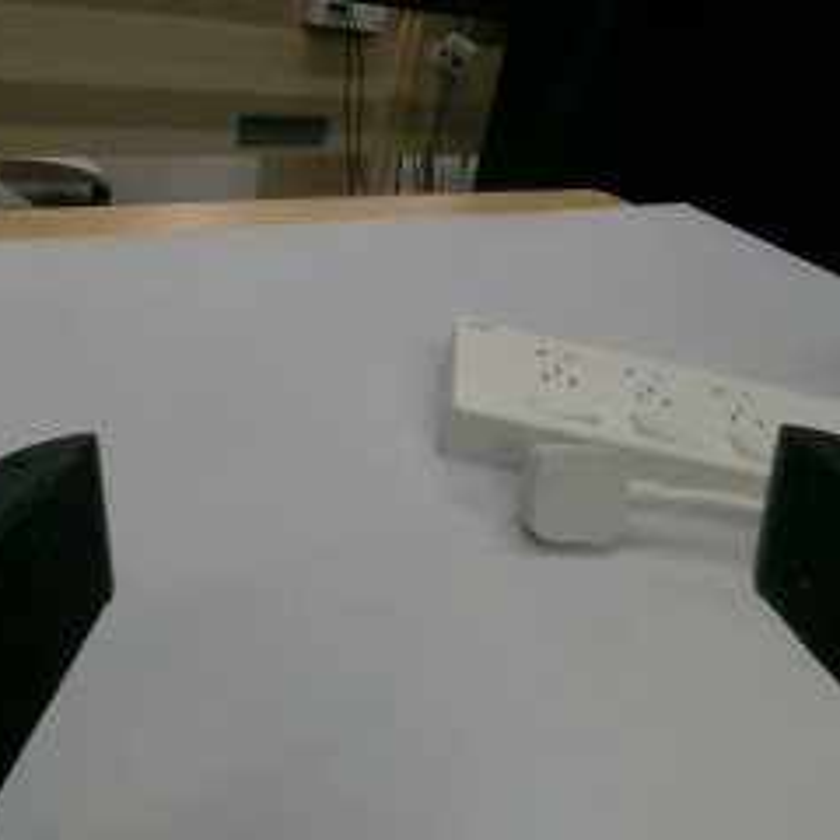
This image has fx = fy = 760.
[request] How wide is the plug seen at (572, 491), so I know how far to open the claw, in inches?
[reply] Around 1.6in.
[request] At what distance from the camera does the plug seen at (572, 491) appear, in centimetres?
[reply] Around 27.8cm.
